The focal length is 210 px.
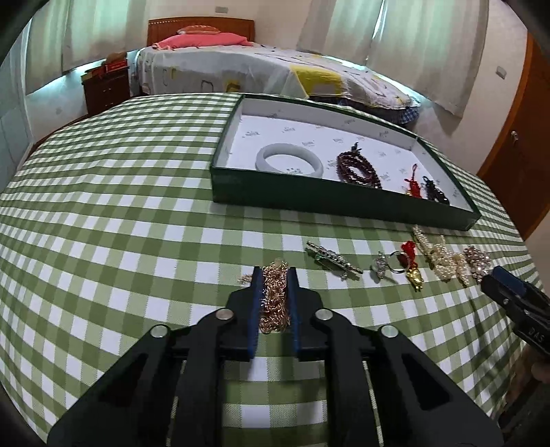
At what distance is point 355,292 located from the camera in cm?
13.3

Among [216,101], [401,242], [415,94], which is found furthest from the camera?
[415,94]

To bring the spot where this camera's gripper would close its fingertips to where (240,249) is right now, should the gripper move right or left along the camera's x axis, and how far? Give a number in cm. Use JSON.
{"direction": "left", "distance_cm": 2.4}

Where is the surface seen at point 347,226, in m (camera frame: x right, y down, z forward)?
(0.061, 0.004, 0.173)

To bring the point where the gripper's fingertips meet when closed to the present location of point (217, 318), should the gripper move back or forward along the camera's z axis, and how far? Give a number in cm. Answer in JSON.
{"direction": "back", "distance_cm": 5.8}

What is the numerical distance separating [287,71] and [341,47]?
1.554 metres

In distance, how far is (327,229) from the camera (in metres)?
0.167

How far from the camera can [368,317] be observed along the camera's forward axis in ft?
0.397

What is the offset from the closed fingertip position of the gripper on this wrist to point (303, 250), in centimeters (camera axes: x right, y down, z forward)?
(2.0, -1.4, 2.0)

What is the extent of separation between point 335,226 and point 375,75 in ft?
6.045

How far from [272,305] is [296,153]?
17.0cm

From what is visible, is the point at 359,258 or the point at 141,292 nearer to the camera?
the point at 141,292

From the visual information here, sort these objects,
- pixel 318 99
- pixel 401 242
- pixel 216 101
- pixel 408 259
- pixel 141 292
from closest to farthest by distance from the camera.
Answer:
pixel 141 292
pixel 408 259
pixel 401 242
pixel 216 101
pixel 318 99

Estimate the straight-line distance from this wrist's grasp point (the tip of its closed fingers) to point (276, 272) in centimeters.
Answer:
0.3

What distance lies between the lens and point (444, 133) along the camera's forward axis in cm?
117.0

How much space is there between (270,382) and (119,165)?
0.244m

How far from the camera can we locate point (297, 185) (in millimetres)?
152

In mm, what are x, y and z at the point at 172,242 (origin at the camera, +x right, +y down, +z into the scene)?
(-73, 14, 136)

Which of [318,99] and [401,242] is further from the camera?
[318,99]

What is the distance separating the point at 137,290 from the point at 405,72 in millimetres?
1878

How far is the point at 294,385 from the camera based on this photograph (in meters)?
0.089

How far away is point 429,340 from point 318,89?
2.022 ft

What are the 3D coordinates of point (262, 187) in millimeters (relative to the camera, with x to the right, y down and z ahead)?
(-10, -25, 154)

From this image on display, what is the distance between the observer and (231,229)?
0.501 ft

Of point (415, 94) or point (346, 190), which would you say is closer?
point (346, 190)

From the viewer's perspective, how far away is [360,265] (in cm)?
14.9

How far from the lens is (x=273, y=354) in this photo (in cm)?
10.0
